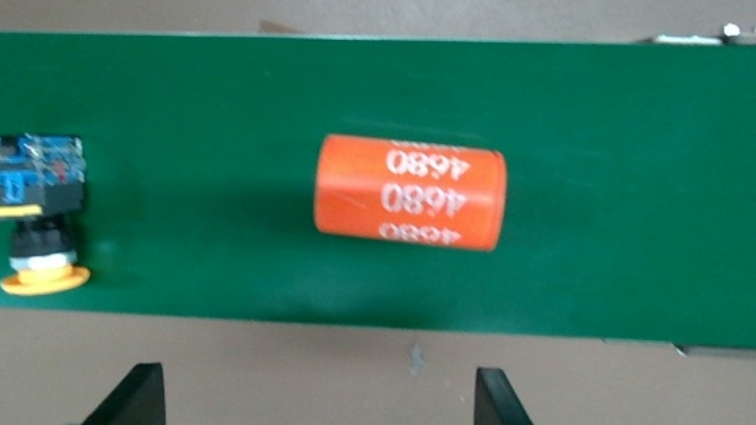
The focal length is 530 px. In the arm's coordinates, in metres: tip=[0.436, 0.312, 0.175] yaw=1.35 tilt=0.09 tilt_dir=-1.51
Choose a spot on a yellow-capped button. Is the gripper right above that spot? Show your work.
Yellow-capped button: pixel (34, 207)
Spot straight below the gripper: (354, 272)
Gap right in the image ~ -0.157 m
Gap up in the image ~ 0.038 m
Image right, in the arm's axes = (cos(yaw), sin(yaw)) = (cos(1.35), sin(1.35)) = (0.219, 0.976)
Image up, in the arm's axes = (-sin(yaw), cos(yaw)) = (-0.976, 0.219)
Move = gap right * image right + gap up * image up = -0.157 * (0.219, 0.976) + 0.038 * (-0.976, 0.219) = (-0.071, -0.145) m
New position = tip + move = (0.436, 0.312) + (-0.071, -0.145) = (0.365, 0.167) m
Length of the move = sqrt((-0.071)**2 + (-0.145)**2) = 0.161 m
Lined up (within 0.02 m)? 0.161 >= 0.02, so no
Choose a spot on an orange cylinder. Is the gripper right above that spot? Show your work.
Orange cylinder: pixel (411, 192)
Spot straight below the gripper: (354, 272)
Gap right in the image ~ 0.028 m
Gap up in the image ~ 0.050 m
Image right, in the arm's axes = (cos(yaw), sin(yaw)) = (cos(1.35), sin(1.35)) = (0.219, 0.976)
Image up, in the arm's axes = (-sin(yaw), cos(yaw)) = (-0.976, 0.219)
Move = gap right * image right + gap up * image up = 0.028 * (0.219, 0.976) + 0.050 * (-0.976, 0.219) = (-0.043, 0.038) m
New position = tip + move = (0.436, 0.312) + (-0.043, 0.038) = (0.393, 0.350) m
Length of the move = sqrt((-0.043)**2 + 0.038**2) = 0.057 m
Lined up (within 0.02 m)? 0.057 >= 0.02, so no
